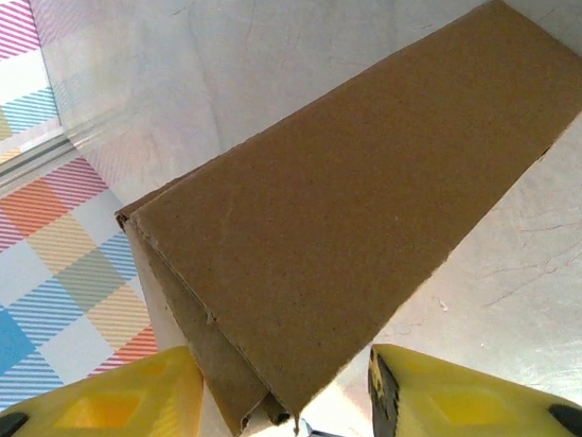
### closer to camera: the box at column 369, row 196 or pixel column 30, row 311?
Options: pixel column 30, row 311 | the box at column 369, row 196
the box at column 369, row 196

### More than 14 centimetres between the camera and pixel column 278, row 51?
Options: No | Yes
Yes

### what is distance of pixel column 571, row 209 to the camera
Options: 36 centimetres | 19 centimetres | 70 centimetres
19 centimetres

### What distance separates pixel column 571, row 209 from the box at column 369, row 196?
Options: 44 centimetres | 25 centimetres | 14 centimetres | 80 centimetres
14 centimetres

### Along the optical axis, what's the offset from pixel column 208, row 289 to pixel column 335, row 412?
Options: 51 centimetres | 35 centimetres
51 centimetres

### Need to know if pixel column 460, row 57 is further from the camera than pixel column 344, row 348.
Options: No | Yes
Yes

